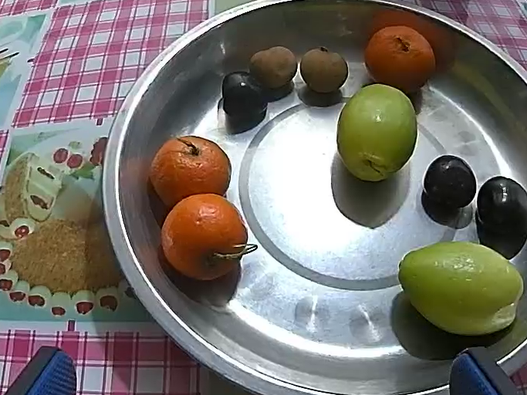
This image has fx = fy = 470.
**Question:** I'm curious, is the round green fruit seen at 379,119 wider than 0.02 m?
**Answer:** Yes.

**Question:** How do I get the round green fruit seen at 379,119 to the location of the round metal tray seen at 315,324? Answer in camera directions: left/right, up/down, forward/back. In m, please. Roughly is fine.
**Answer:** Left 0.03 m, down 0.09 m, back 0.01 m.

